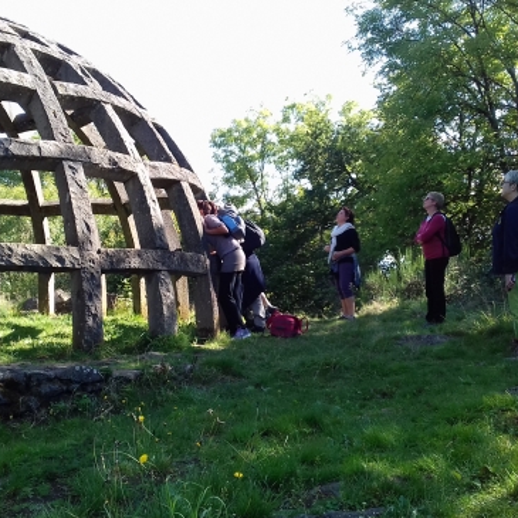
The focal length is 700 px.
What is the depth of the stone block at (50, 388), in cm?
637.1
